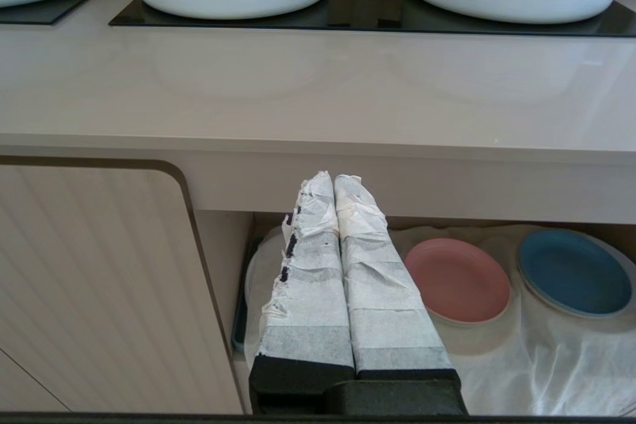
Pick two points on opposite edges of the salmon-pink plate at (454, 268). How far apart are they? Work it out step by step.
True size ~ 18.0 cm
Opposite edges: (440, 238), (481, 322)
Size in the image = sqrt((481 - 440)**2 + (322 - 238)**2) = 93 px
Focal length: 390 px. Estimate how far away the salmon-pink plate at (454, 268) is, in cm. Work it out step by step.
Distance from the camera = focal length * true size / size in the image = 390 * 18.0 / 93 = 75.5 cm
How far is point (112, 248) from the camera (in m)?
0.470
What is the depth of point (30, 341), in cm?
65.2
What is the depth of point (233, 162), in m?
0.388
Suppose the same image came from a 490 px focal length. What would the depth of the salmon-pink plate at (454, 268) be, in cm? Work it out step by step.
Distance from the camera = focal length * true size / size in the image = 490 * 18.0 / 93 = 94.8 cm
